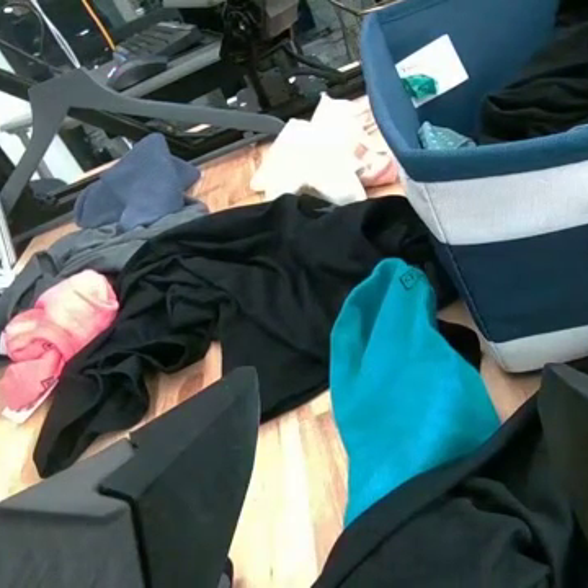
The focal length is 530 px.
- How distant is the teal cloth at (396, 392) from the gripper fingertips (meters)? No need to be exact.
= 0.12
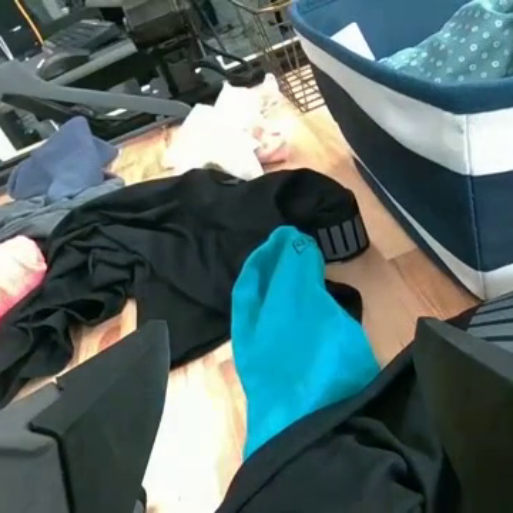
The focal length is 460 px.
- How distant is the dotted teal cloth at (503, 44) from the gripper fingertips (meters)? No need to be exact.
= 0.23
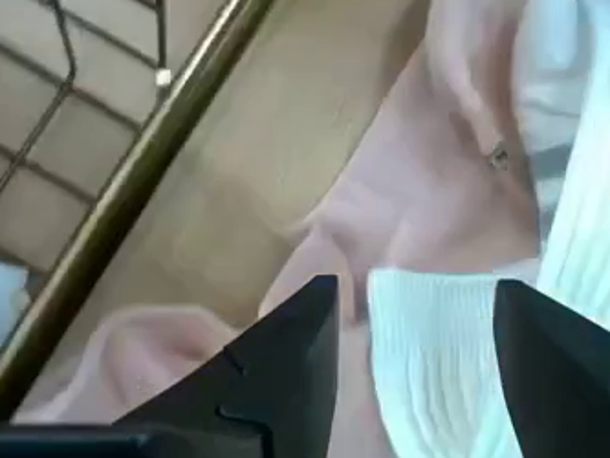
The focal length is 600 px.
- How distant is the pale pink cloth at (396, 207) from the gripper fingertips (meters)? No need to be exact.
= 0.09
